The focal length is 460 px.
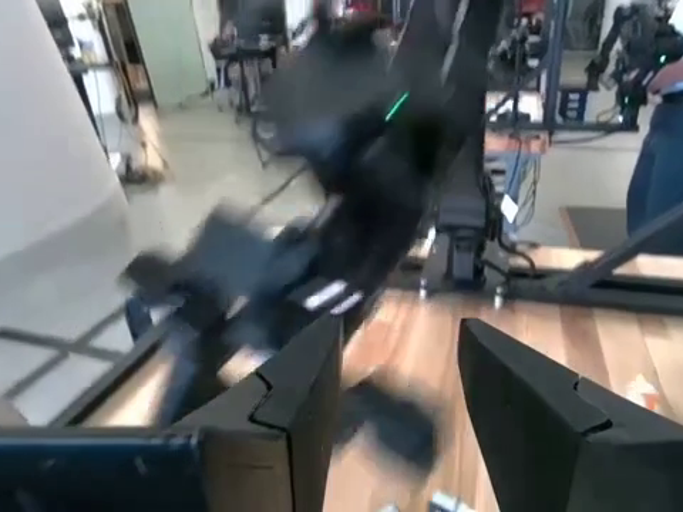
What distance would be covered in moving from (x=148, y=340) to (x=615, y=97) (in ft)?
5.624

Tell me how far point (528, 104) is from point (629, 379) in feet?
5.319

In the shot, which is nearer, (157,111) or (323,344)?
(323,344)

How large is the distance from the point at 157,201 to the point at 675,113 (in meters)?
3.493

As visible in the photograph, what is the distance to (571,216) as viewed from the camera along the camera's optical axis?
2663 mm

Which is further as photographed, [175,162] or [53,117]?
[175,162]

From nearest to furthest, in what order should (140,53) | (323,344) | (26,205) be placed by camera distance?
(323,344) < (26,205) < (140,53)

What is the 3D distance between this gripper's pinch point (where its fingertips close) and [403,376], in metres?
0.456

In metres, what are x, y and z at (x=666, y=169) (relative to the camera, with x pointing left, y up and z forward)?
(-1.057, 0.280, 1.429)

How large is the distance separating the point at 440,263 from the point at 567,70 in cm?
171.8

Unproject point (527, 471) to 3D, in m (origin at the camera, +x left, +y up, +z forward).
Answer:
(-0.030, -0.035, 0.072)

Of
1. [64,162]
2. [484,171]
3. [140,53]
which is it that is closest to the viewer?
[64,162]

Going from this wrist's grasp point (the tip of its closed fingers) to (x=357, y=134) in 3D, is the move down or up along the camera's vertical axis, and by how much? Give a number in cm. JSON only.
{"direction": "up", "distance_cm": 7.2}

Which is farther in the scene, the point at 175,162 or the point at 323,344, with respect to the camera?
the point at 175,162

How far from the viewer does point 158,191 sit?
13.143 feet

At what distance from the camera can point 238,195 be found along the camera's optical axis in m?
3.781

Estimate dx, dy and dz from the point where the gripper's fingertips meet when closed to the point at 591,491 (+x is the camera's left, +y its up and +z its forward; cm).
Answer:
(-1.5, -1.0, -5.3)

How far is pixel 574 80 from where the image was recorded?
75.46 inches

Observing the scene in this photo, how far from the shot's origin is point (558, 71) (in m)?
1.898

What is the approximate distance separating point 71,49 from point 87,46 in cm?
12.3

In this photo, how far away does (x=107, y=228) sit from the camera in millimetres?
238

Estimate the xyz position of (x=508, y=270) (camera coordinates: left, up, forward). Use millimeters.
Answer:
(-256, -23, 691)

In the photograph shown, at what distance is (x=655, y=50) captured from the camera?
4.328 feet

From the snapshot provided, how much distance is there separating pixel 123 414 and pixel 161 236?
285.5 centimetres

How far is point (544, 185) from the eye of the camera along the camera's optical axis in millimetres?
3186

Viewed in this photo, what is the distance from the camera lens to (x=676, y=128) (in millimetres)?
1372

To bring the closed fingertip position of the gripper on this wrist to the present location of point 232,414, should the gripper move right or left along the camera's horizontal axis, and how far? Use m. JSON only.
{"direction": "left", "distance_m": 0.031}
